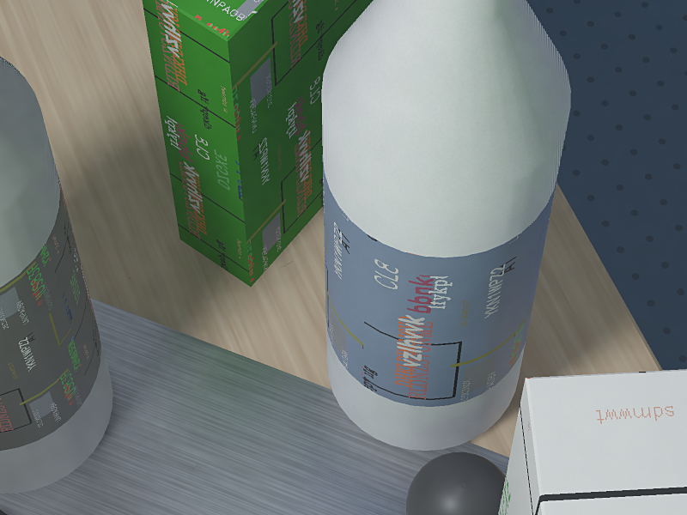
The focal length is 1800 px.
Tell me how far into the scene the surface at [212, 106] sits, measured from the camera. 62.7 cm
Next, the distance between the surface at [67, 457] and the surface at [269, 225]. 12.0 cm
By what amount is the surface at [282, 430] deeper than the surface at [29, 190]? 16.0 cm
